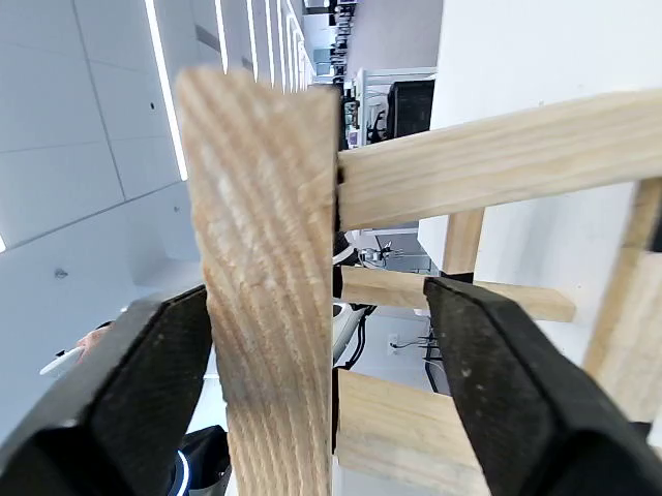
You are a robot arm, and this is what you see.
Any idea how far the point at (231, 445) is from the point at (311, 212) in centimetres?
About 7.8 cm.
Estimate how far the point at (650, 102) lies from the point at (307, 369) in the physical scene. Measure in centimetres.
About 11.6 cm.
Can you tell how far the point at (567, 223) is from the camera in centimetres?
About 28.3 cm.
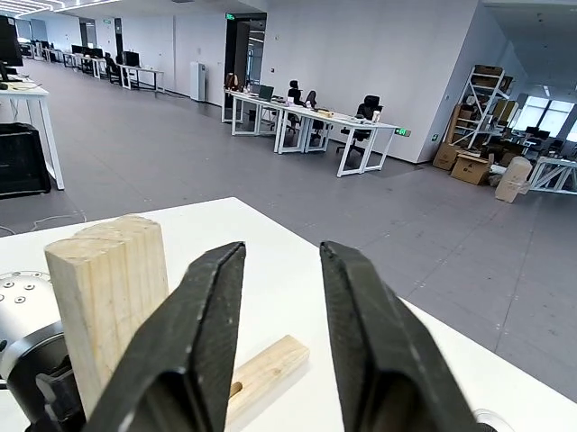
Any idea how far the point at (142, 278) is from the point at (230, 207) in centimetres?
About 59.0 cm.
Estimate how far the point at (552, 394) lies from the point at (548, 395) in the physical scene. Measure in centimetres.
About 0.8 cm.
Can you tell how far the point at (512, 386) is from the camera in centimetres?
About 36.0 cm.
